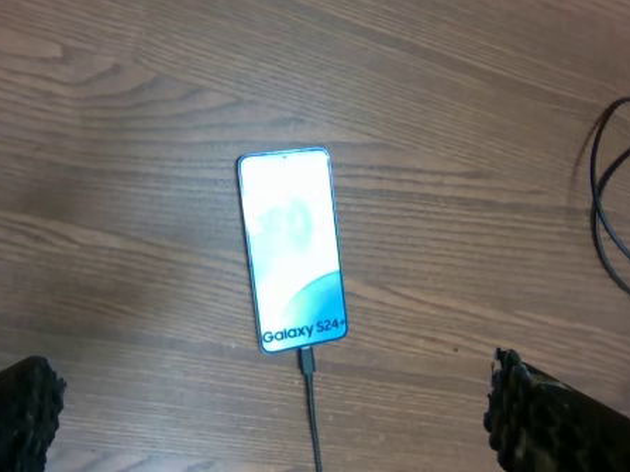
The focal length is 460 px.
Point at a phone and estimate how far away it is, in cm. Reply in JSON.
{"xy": [285, 176], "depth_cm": 36.0}
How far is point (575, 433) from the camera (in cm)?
7.1
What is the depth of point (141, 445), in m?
0.345
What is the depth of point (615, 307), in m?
0.471
